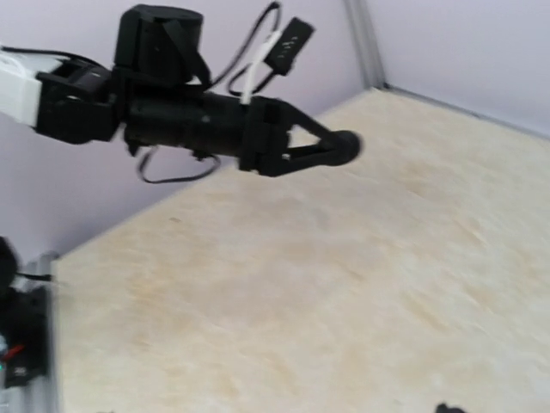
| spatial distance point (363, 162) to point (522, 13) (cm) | 31.4 |
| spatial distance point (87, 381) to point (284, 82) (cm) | 63.9 |
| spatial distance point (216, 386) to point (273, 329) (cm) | 8.2 |
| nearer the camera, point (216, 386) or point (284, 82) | point (216, 386) |
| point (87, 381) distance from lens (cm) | 46.6 |
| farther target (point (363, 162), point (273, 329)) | point (363, 162) |
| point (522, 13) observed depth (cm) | 52.5 |
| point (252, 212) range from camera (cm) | 64.4 |
